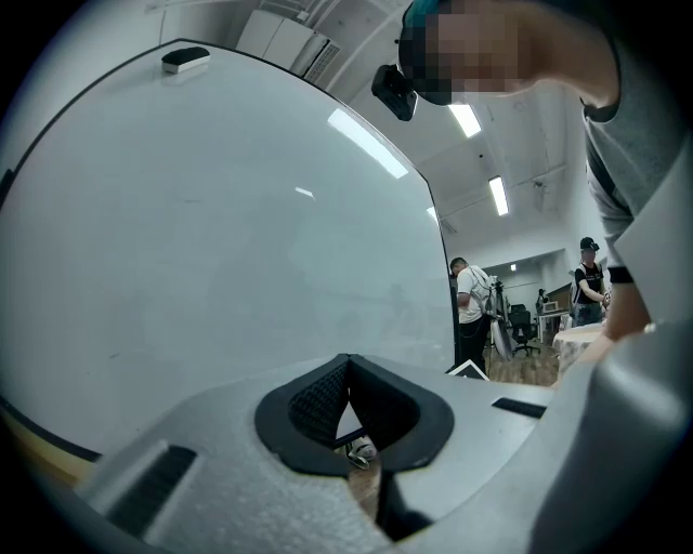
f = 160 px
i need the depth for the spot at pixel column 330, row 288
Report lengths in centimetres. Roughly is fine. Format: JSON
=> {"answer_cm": 25}
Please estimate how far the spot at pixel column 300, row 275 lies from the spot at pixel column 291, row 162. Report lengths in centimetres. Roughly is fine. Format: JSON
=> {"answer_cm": 20}
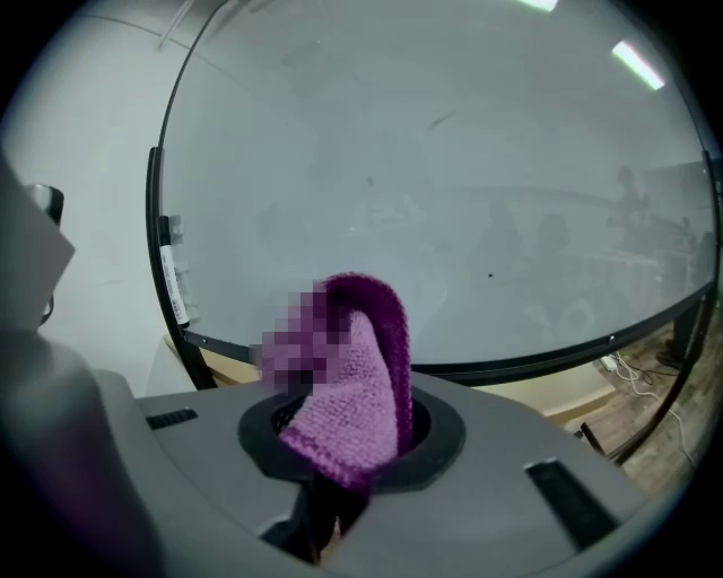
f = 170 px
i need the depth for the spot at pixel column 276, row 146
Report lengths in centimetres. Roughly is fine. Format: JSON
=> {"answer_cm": 28}
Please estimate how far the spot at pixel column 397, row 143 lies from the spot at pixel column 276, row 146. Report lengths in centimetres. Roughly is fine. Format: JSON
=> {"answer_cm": 25}
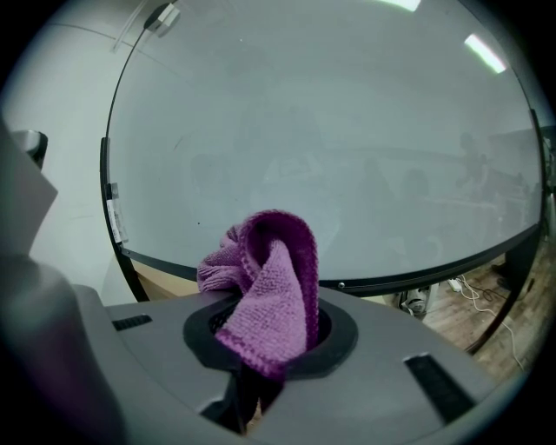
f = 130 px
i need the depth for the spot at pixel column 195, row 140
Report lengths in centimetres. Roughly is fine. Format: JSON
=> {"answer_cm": 31}
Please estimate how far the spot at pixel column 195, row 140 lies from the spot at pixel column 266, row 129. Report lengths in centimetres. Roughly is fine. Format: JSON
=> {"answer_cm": 22}
